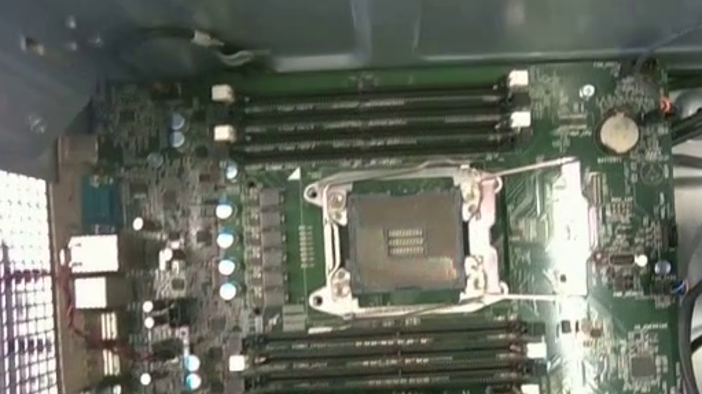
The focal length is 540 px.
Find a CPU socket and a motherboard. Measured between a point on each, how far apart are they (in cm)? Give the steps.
CPU socket: at (408, 232), depth ≈ 28.0 cm
Motherboard: at (349, 249), depth ≈ 28.0 cm
Offset in the image plane ≈ 3.2 cm
Depth offset = 28.0 - 28.0 = 0.0 cm
Total distance = sqrt(offset in the image plane^2 + depth offset^2) = sqrt(3.2^2 + 0.0^2) = 3.2 cm
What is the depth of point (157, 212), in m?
0.281
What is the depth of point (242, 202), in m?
0.281
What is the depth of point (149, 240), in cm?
28.0
